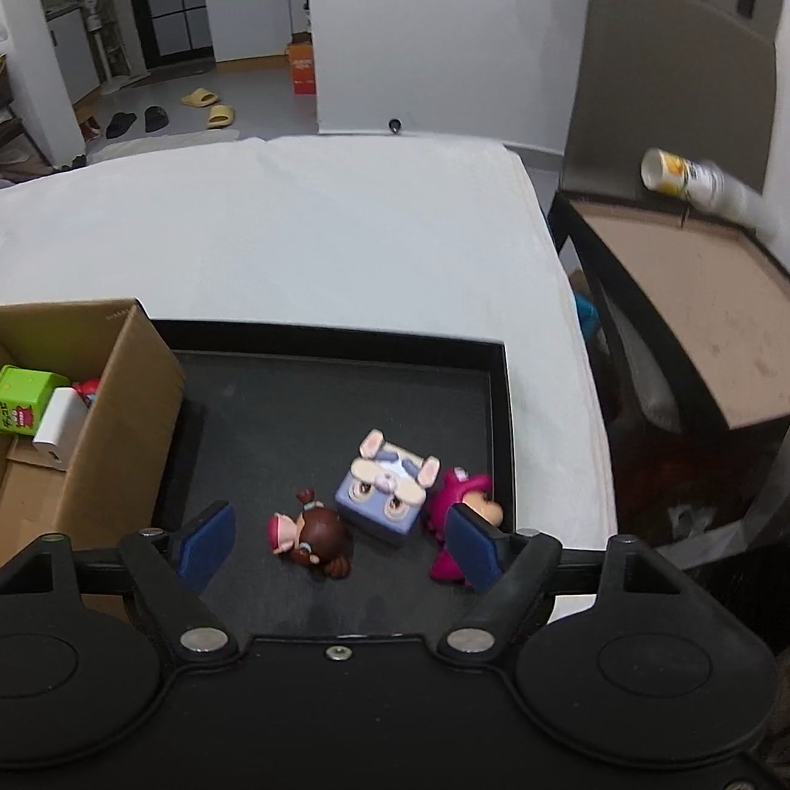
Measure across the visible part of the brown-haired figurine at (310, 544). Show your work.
Real size ~ 3.4 cm
Edge pixels: (294, 561), (338, 516)
Size in pixels = sqrt((338 - 294)**2 + (561 - 516)**2) = 63 px
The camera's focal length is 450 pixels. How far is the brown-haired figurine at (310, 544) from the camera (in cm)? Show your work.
Depth = focal length * real size / size in pixels = 450 * 3.4 / 63 = 24.3 cm
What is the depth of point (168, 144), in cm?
150.5
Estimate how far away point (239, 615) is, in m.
0.237
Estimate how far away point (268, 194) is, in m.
0.469
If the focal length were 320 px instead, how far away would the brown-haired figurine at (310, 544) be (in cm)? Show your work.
Depth = focal length * real size / size in pixels = 320 * 3.4 / 63 = 17.3 cm
